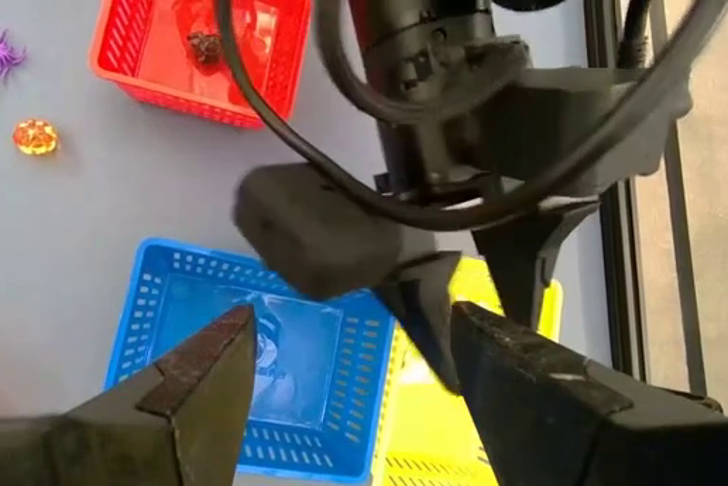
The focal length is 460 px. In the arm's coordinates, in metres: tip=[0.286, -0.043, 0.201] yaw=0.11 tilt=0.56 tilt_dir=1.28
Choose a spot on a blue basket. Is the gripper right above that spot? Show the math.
Blue basket: at (268, 352)
Where the gripper would land: (251, 325)
Gap right in the picture ≈ 0.012 m
Gap up in the picture ≈ -0.018 m
Picture right, in the arm's axes = (cos(yaw), sin(yaw)) = (cos(0.11), sin(0.11)) = (0.994, 0.110)
Picture up, in the arm's axes = (-sin(yaw), cos(yaw)) = (-0.110, 0.994)
Move = gap right × picture right + gap up × picture up = 0.012 × (0.994, 0.110) + (-0.018) × (-0.110, 0.994) = (0.014, -0.017) m
Goal = tip + move = (0.286, -0.043) + (0.014, -0.017) = (0.300, -0.060) m
Distance to move = √(0.014² + (-0.017)²) = 0.022 m
Lined up (within 0.02 m)? 0.022 ≥ 0.02, so no
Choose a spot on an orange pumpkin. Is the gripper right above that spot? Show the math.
Orange pumpkin: at (34, 137)
Where the gripper would land: (251, 325)
Gap right in the picture ≈ -0.136 m
Gap up in the picture ≈ 0.112 m
Picture right, in the arm's axes = (cos(yaw), sin(yaw)) = (cos(0.11), sin(0.11)) = (0.994, 0.110)
Picture up, in the arm's axes = (-sin(yaw), cos(yaw)) = (-0.110, 0.994)
Move = gap right × picture right + gap up × picture up = -0.136 × (0.994, 0.110) + 0.112 × (-0.110, 0.994) = (-0.148, 0.096) m
Goal = tip + move = (0.286, -0.043) + (-0.148, 0.096) = (0.138, 0.053) m
Distance to move = √((-0.148)² + 0.096²) = 0.176 m
Lined up (within 0.02 m)? 0.176 ≥ 0.02, so no
